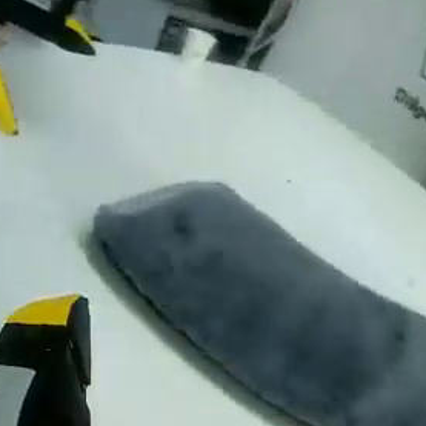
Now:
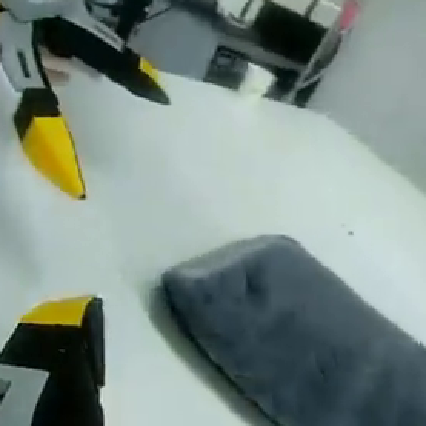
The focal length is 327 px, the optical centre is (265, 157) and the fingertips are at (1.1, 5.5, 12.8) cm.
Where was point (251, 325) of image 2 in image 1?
[179, 261]
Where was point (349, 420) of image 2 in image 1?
[279, 352]
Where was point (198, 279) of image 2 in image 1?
[127, 217]
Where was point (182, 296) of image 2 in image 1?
[111, 232]
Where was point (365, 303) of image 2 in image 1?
[301, 246]
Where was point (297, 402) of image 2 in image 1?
[225, 333]
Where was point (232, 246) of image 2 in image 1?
[163, 190]
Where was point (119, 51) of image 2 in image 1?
[46, 11]
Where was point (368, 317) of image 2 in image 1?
[304, 259]
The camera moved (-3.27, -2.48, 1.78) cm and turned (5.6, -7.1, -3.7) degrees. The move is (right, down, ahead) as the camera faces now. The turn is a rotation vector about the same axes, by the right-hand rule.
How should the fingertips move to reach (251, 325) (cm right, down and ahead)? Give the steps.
Match in image 1: (179, 261)
Lens distortion: too large to triangulate
Depth by eye ≈ 21.6 cm
Right of the camera ≈ -1.0 cm
Down from the camera ≈ 12.2 cm
Offset = (right, down, depth) − fingertips = (-1.0, 12.2, 21.6) − (1.1, 5.5, 12.8) = (-2.1, 6.7, 8.8) cm
Would closing now pinch that exact spot? no
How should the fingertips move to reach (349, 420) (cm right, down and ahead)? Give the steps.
Match in image 1: (279, 352)
Lens distortion: too large to triangulate
Depth by eye ≈ 17.1 cm
Right of the camera ≈ 6.0 cm
Down from the camera ≈ 18.8 cm
Offset = (right, down, depth) − fingertips = (6.0, 18.8, 17.1) − (1.1, 5.5, 12.8) = (4.9, 13.3, 4.3) cm
Would closing now pinch that exact spot? no
